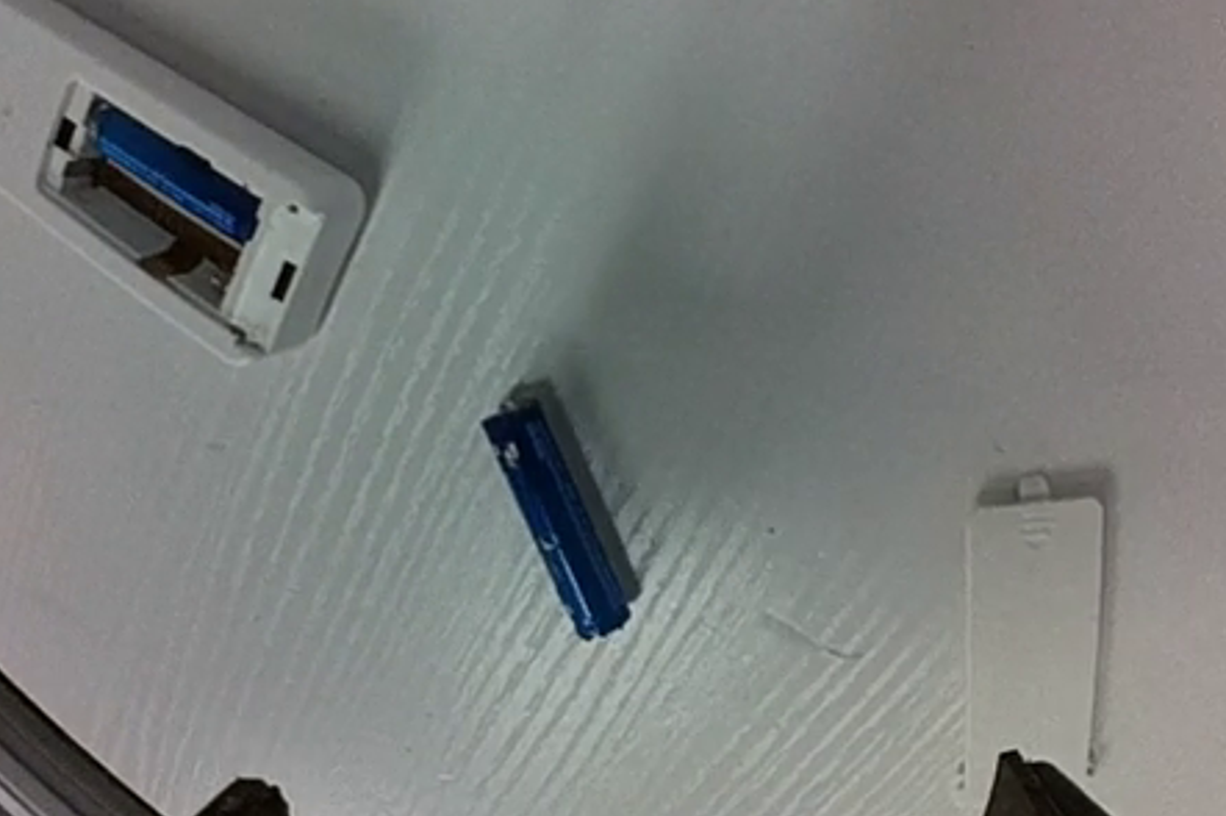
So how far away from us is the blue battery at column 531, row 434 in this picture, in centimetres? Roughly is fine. ~16 centimetres
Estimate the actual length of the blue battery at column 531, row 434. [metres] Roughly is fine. ~0.04 metres
